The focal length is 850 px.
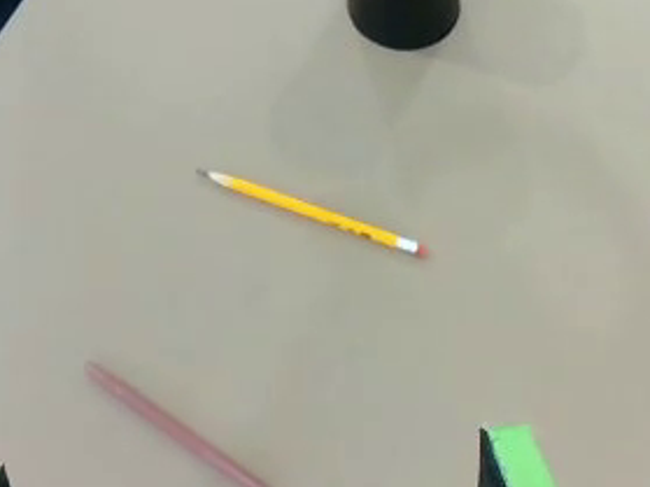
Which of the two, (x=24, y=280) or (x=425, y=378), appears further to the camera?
(x=24, y=280)

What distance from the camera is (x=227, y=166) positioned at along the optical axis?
56.6 cm

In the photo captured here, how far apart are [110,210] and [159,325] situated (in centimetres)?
8.9

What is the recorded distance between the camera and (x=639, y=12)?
59.3 centimetres

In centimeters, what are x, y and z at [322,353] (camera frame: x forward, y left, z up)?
(52.0, 0.1, -6.8)

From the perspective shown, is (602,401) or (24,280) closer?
(602,401)

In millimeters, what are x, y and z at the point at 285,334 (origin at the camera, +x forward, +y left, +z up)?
(525, 24, -57)

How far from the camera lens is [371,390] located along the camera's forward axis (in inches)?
20.10

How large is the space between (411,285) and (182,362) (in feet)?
0.50

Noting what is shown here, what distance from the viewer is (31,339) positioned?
53.0 cm

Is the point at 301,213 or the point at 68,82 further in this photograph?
the point at 68,82

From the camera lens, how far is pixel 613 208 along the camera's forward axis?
543 millimetres

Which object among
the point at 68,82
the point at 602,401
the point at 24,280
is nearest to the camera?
the point at 602,401

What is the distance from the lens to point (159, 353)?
52.4 cm

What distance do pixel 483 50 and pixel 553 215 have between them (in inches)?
5.21

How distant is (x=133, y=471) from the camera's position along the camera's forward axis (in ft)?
1.64

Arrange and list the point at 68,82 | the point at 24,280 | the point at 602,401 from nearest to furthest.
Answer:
the point at 602,401 < the point at 24,280 < the point at 68,82

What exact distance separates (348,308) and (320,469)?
0.333ft

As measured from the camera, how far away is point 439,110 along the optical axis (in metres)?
0.57

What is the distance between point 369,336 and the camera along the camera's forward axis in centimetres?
52.2

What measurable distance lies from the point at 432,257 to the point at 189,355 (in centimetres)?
16.5

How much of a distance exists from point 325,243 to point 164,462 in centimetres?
17.2

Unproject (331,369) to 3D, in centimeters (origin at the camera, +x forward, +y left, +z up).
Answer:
(51.6, -0.5, -7.7)
